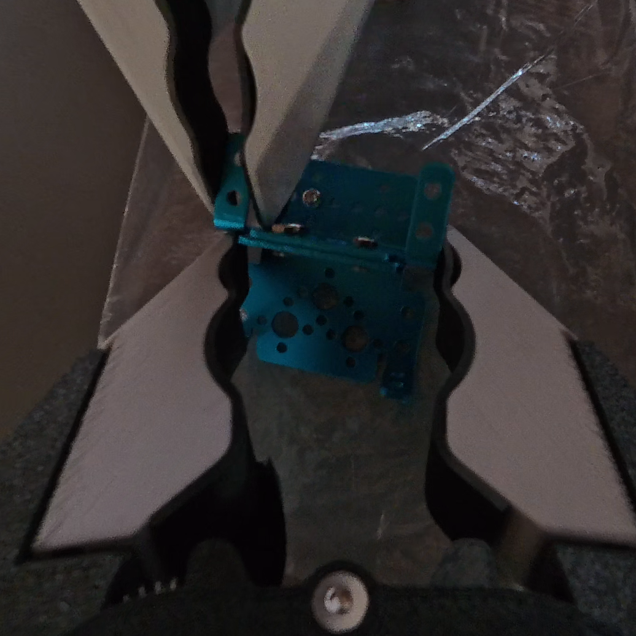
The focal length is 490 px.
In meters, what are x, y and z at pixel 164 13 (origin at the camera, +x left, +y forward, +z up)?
(0.030, 0.096, 0.061)

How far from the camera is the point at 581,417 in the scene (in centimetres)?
7.6

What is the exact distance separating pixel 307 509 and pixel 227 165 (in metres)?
0.097

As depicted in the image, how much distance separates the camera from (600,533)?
6.2cm

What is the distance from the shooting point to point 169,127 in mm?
114

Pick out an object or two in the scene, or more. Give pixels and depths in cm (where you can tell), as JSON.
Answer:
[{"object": "crinkled clear plastic sheet", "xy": [555, 100]}, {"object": "dark brown worktop", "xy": [26, 329], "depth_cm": 16.7}, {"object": "blue metal bracket assembly", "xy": [332, 304], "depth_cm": 14.7}]

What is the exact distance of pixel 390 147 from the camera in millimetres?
157

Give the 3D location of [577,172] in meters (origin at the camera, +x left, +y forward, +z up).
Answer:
(-0.082, 0.146, 0.046)

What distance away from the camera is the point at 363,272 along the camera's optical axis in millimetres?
141

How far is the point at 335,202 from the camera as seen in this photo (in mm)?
146

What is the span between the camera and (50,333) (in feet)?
0.544

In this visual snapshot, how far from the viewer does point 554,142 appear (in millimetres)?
149
